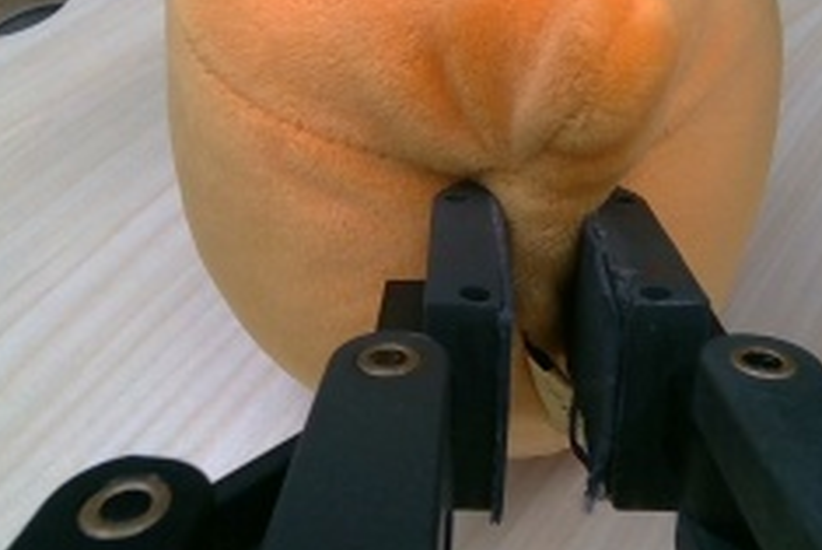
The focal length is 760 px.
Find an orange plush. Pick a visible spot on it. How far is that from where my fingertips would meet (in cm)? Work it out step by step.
Where the fingertips would meet: pixel (533, 257), depth: about 11.4 cm
Orange plush: pixel (470, 5), depth: about 8.1 cm
Forward = object depth - fingertip depth = 8.1 - 11.4 = -3.3 cm
Right of the fingertips: about -0.9 cm
Down from the fingertips: about -2.9 cm
Total distance = sqrt(forward^2 + right^2 + down^2) = sqrt((-3.3)^2 + (-0.9)^2 + (-2.9)^2) = 4.5 cm
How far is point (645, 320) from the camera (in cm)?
7.4
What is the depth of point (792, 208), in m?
0.21
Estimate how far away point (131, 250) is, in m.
0.22
